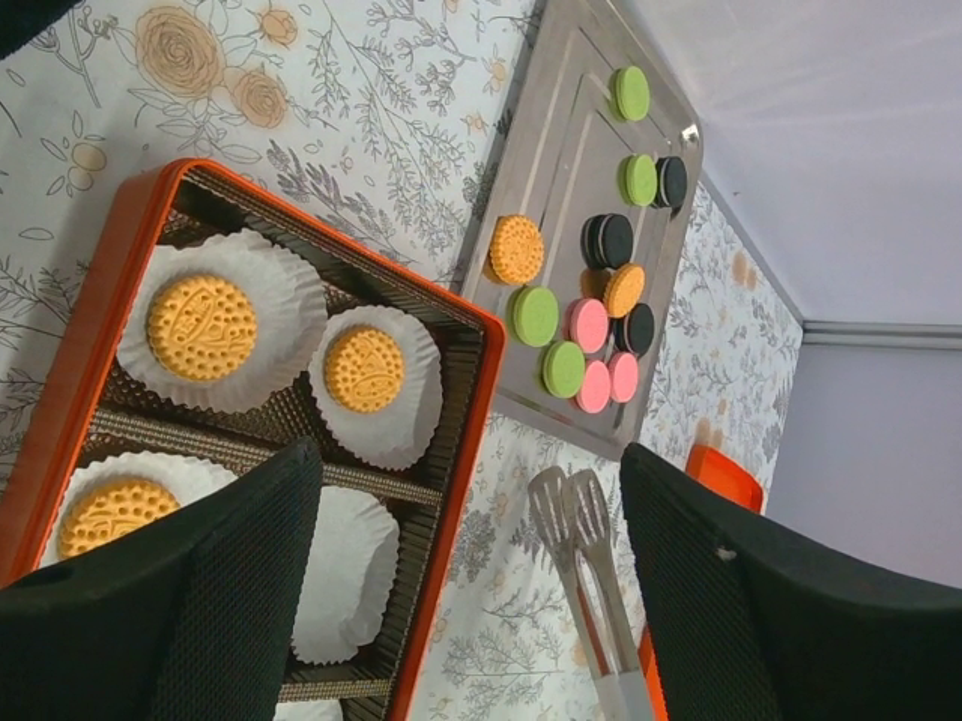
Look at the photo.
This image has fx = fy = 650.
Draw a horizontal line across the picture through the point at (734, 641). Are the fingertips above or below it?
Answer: above
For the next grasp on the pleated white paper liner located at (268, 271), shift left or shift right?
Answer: left
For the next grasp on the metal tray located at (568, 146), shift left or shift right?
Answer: right
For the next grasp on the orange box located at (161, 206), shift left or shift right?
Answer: left
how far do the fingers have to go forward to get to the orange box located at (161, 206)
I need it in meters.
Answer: 0.116
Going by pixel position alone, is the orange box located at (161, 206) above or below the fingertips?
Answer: above
